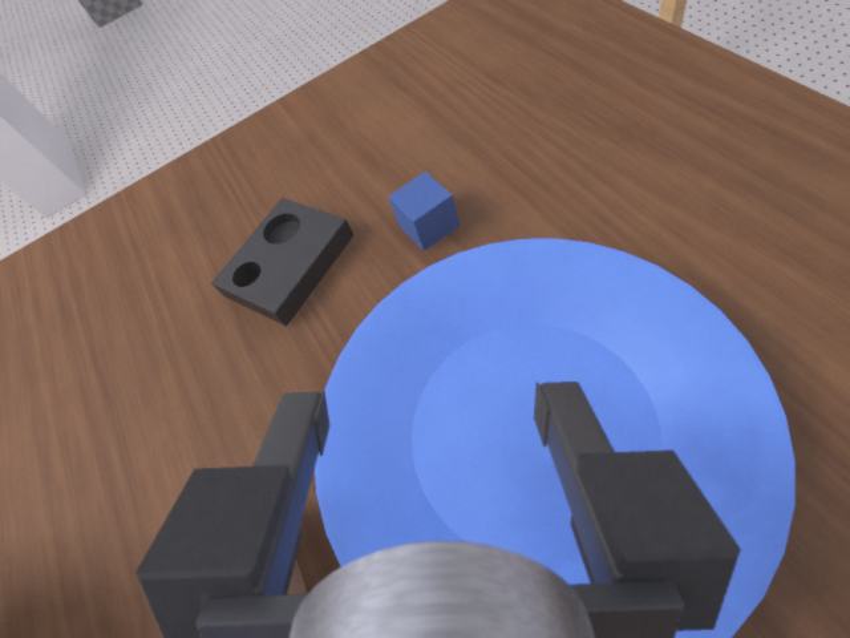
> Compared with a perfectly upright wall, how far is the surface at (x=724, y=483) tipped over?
About 67°
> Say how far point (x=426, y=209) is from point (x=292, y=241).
About 0.09 metres
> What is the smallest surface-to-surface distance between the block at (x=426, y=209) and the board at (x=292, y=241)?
About 0.03 metres
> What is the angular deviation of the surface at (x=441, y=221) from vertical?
About 0°
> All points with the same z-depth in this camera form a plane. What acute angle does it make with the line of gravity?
About 57°
